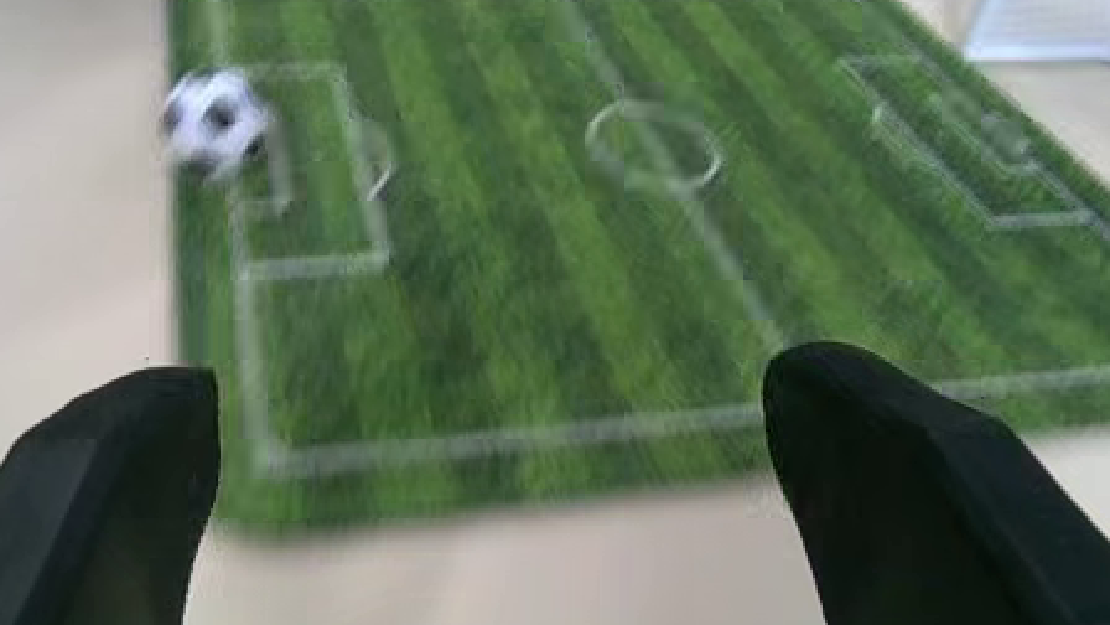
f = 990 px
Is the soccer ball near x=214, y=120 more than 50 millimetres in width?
no
